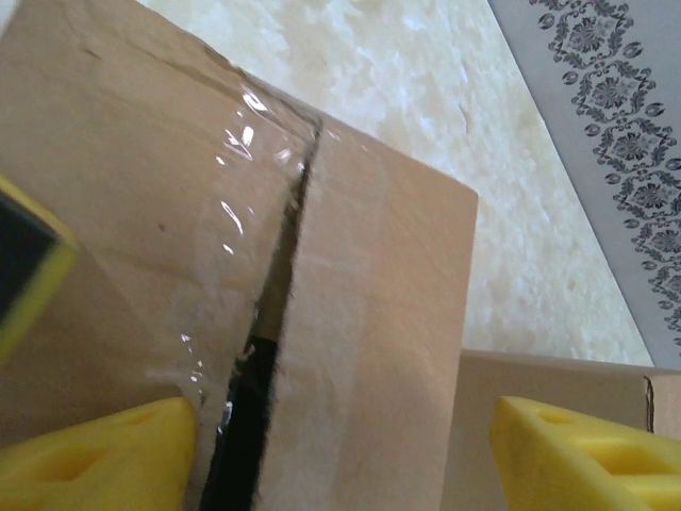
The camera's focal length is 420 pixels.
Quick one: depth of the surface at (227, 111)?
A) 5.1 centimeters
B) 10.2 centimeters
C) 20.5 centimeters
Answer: B
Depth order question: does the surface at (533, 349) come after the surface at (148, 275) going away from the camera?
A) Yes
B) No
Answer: A
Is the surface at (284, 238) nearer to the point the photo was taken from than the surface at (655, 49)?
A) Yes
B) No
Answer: A
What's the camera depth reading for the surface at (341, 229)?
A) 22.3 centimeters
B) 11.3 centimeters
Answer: B
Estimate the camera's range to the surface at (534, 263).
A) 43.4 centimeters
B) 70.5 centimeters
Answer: A
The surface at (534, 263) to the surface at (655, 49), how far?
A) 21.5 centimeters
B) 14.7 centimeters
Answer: A
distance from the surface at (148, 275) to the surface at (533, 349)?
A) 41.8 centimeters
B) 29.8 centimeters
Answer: A
